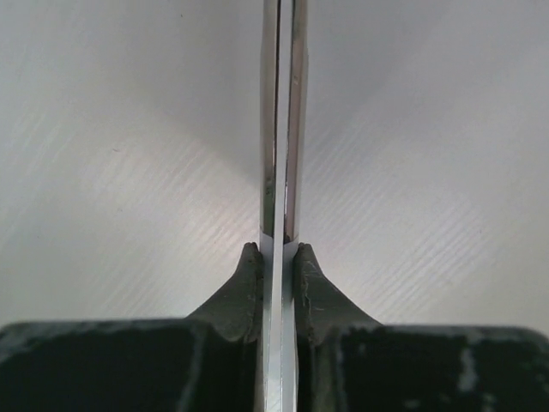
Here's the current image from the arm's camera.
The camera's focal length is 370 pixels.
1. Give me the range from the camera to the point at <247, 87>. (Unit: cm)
Somewhere near 15.3 centimetres.
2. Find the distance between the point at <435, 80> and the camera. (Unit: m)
Maybe 0.152 metres.
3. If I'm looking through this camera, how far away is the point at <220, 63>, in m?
0.149 metres from the camera.
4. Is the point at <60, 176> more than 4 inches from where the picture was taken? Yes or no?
yes
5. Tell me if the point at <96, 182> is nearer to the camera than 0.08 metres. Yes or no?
no
